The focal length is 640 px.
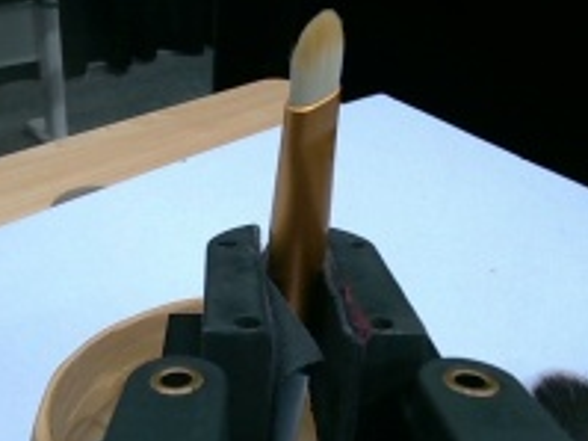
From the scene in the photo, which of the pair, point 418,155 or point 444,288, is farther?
point 418,155

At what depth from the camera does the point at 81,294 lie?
0.276 metres

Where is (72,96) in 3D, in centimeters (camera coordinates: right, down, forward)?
(-73.0, -40.7, 205.8)

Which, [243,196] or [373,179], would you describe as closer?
[243,196]

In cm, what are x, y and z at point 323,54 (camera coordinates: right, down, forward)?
(0.4, -2.3, 9.1)

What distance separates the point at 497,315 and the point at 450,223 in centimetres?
7.5

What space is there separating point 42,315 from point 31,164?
0.545ft

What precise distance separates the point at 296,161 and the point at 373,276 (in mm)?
20

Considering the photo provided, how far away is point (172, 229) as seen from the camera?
1.067ft

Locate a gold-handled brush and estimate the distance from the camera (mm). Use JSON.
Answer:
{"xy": [305, 146], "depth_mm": 93}

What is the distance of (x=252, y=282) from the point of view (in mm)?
91

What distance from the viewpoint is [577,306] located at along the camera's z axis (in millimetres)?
325

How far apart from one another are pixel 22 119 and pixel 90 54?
313mm

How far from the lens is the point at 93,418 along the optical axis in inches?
6.02

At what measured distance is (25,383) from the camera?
0.764ft

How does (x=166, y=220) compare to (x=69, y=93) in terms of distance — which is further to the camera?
(x=69, y=93)

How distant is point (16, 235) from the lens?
0.303 metres

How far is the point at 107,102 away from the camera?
2.070m
